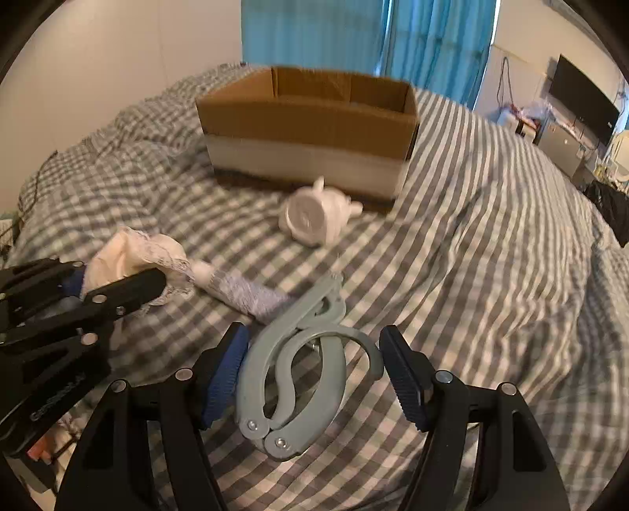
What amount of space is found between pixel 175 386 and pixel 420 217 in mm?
236

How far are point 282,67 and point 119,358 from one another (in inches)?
15.62

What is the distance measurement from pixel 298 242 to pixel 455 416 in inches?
6.57

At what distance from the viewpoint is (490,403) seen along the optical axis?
0.178 ft

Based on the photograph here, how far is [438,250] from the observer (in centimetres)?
19.7

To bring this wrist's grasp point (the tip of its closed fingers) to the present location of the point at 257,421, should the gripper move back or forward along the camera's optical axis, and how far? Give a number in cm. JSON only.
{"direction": "back", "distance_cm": 5.7}

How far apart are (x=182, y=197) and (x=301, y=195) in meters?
0.133

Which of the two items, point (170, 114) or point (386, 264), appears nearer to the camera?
point (386, 264)

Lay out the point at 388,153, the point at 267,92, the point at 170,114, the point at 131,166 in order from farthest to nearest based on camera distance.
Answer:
the point at 170,114
the point at 267,92
the point at 131,166
the point at 388,153

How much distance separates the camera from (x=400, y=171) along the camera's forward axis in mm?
189

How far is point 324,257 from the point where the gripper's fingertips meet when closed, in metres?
0.076

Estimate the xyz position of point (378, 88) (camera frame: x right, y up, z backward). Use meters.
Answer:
(0.088, 0.241, -0.262)

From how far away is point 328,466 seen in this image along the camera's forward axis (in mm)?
111

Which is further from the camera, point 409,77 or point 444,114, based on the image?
point 409,77

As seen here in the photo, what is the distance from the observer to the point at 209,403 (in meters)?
0.061

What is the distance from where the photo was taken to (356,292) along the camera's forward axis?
180 mm

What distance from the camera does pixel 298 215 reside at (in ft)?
0.606

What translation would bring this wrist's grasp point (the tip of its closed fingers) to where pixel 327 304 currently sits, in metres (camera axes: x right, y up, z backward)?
(0.006, 0.015, 0.003)

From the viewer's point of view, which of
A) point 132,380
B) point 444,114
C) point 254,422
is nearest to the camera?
point 254,422

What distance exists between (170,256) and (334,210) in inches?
4.69

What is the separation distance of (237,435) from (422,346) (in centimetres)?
13.5

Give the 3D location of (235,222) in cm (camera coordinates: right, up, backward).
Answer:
(-7.0, 3.7, -20.5)

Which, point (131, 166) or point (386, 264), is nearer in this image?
point (386, 264)

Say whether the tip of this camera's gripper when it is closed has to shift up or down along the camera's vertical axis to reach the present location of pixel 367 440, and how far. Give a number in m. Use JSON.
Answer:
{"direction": "down", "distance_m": 0.069}

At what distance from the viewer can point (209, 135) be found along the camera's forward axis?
0.676ft

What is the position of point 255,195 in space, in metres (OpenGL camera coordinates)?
(-0.061, 0.071, -0.240)

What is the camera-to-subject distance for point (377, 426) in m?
0.118
